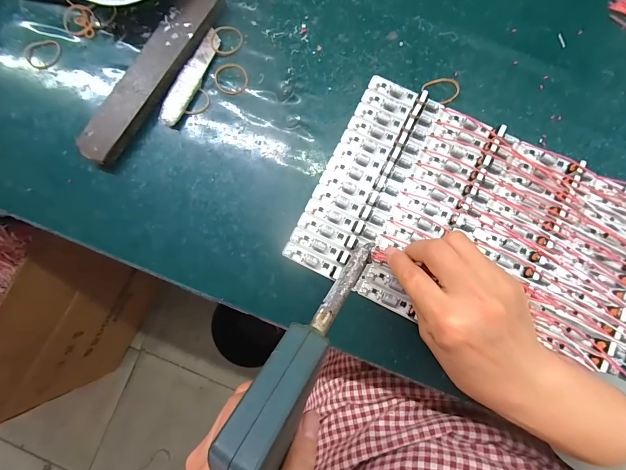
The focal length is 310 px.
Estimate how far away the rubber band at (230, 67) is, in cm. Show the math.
Endpoints: (214, 79), (248, 79)
True size ≈ 3.4 cm
Size in pixels = 248 − 214 = 34 px
Distance = focal length × true size ÷ size in pixels = 310 × 3.4 ÷ 34 = 31.0 cm
